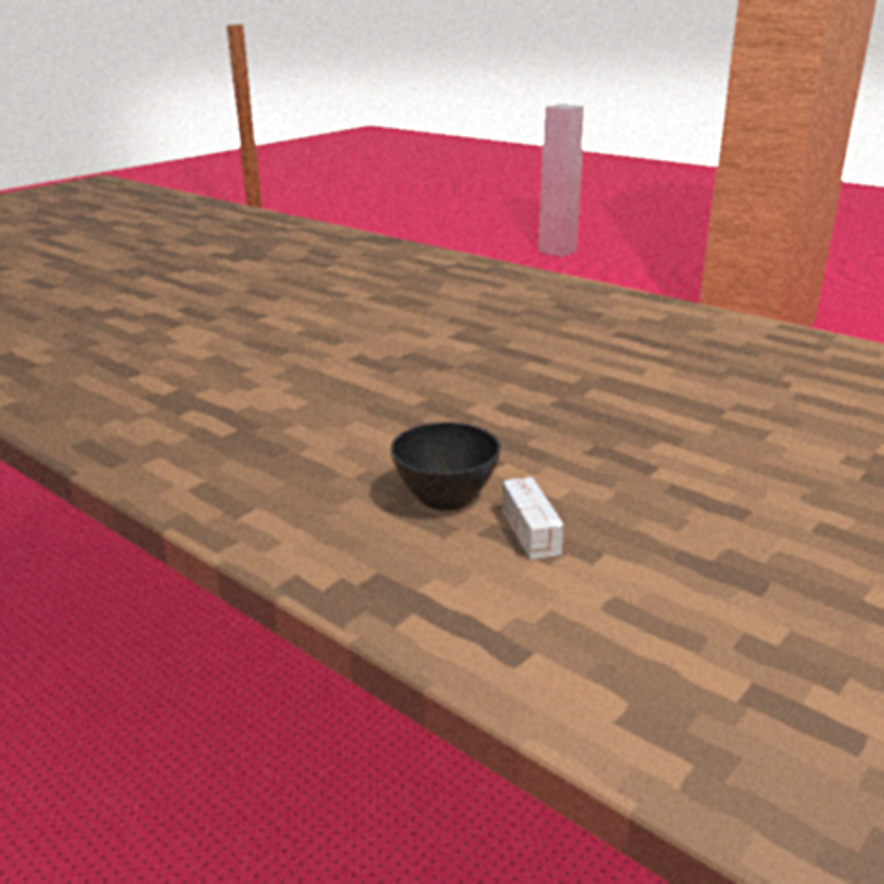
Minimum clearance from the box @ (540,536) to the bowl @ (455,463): 0.010 metres
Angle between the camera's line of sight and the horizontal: 28°
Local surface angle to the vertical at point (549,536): 1°
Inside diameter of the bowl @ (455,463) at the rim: 0.078 metres
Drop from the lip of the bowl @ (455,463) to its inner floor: 0.041 metres
